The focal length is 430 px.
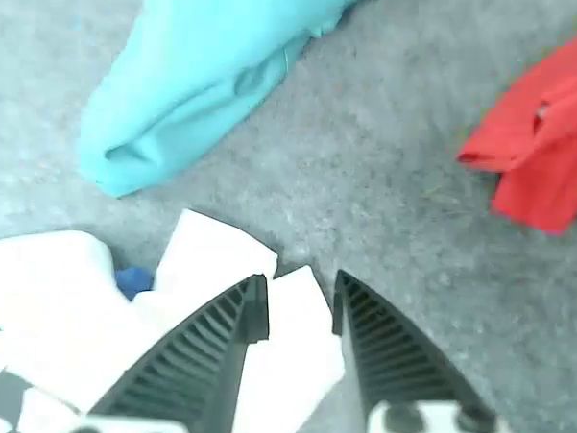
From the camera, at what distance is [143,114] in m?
0.226

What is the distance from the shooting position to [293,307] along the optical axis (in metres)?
0.233

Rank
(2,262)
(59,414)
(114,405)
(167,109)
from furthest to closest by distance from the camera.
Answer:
1. (2,262)
2. (167,109)
3. (59,414)
4. (114,405)

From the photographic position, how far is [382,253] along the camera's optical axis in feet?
0.798

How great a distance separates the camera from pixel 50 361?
204 millimetres

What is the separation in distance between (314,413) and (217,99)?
0.180m

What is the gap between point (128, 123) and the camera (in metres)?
0.227

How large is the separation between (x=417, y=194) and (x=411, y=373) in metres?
0.169

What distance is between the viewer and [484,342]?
0.746 ft

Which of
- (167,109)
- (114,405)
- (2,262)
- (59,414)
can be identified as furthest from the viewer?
(2,262)

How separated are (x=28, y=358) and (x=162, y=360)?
0.496ft

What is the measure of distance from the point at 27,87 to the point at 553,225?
343mm

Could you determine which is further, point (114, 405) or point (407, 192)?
point (407, 192)

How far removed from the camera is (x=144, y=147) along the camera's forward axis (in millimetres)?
238

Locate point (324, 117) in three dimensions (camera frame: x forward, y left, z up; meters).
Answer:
(0.260, -0.021, 0.060)

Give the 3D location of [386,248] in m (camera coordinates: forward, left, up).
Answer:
(0.243, -0.055, -0.018)

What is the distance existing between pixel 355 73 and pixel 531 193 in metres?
0.118

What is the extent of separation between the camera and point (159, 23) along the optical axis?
0.732 feet

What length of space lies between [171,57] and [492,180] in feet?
0.595

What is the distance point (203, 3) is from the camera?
0.219 m

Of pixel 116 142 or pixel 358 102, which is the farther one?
pixel 358 102

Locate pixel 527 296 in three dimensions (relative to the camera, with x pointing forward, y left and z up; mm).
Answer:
(226, -125, -42)
